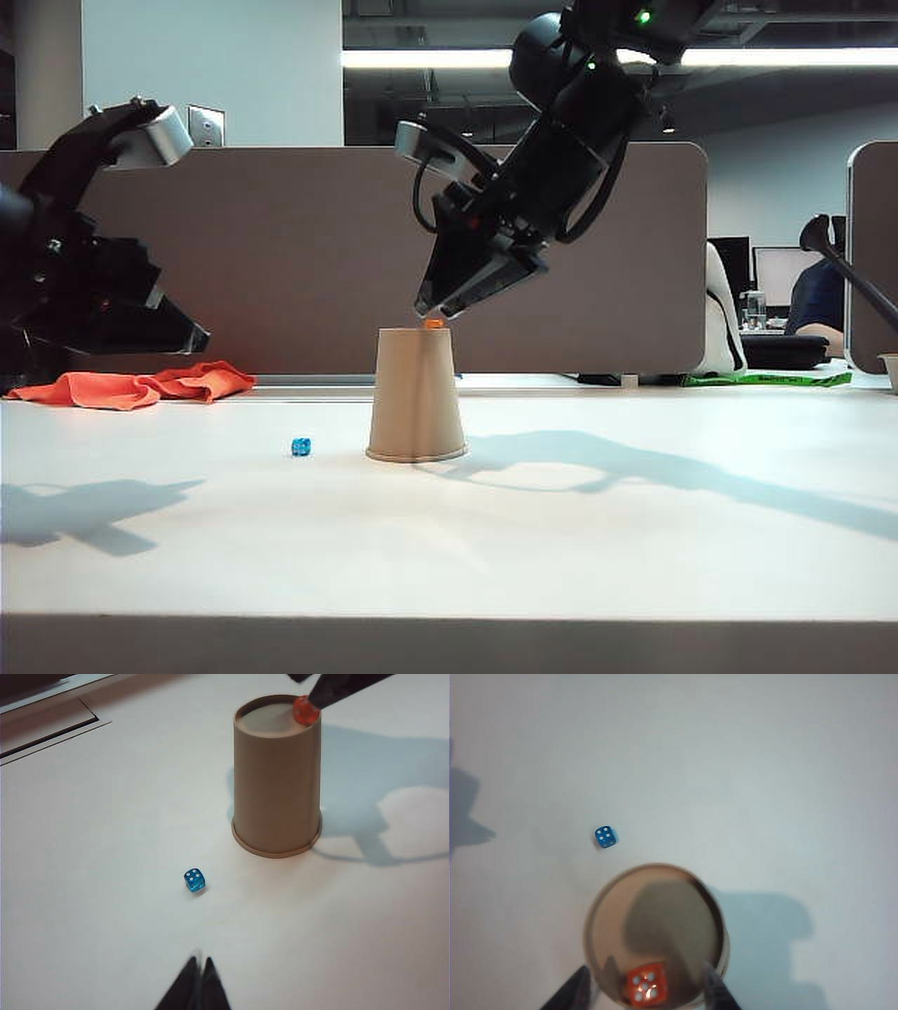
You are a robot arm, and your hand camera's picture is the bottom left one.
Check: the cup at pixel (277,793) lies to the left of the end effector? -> No
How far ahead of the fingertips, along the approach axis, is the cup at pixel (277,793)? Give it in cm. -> 12.8 cm
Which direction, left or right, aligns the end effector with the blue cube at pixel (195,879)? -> Left
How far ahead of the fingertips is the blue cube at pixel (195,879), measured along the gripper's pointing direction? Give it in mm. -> 114 mm
